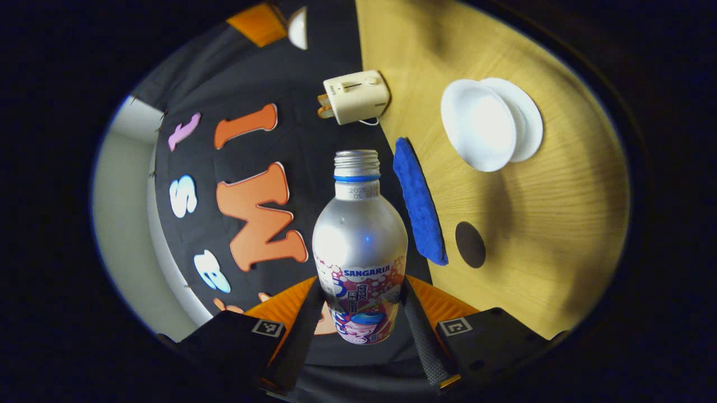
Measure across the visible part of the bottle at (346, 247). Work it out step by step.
Physical span ≈ 5.7 cm
Endpoints: (312, 247), (406, 247)
Span in pixels = 406 − 312 = 94 px
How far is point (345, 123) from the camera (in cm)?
50.8
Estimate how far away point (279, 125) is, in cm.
54.2
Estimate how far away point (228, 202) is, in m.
0.53
